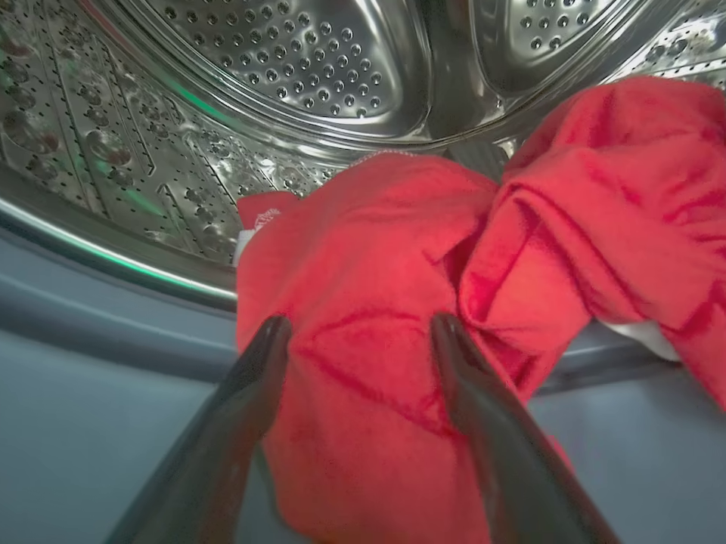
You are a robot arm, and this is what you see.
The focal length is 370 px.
Input: Distance from camera: which is greater, point 52,503 or point 16,262?
Output: Point 16,262.
Input: For this photo, is point 1,292 or point 407,47 closer to the camera?
Output: Point 1,292.
Input: For this image, determine the depth of point 92,323. (Unit: centimetres)
Output: 11.6 centimetres.
Input: Say how far point 1,292 is from point 92,323. (Unit: centimetres)
Output: 2.5 centimetres.
Input: Need depth of point 3,279 from the camera. (Unit: centimetres)
Output: 10.5 centimetres.
Input: Estimate, in the real 3D scene, the distance from point 3,279 to point 114,387. (Unit: centimetres)
Output: 4.7 centimetres.
Input: From the viewpoint of this shot, is point 114,387 under 30 centimetres away? (Y/N)
Output: Y.
